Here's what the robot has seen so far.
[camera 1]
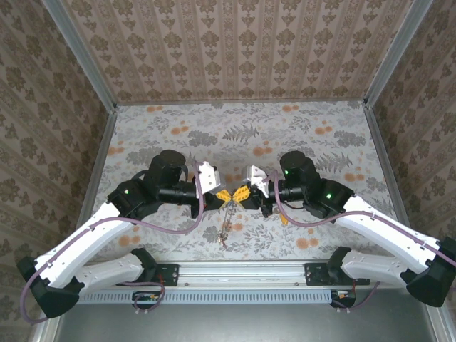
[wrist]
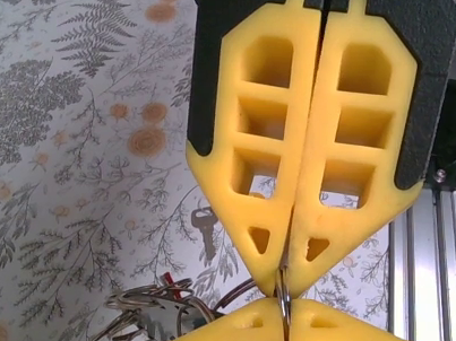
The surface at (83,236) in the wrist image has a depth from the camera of 16.4 inches.
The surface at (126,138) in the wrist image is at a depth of 18.9 inches.
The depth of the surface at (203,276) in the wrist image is 15.4 inches.
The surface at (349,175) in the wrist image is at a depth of 3.8 inches.
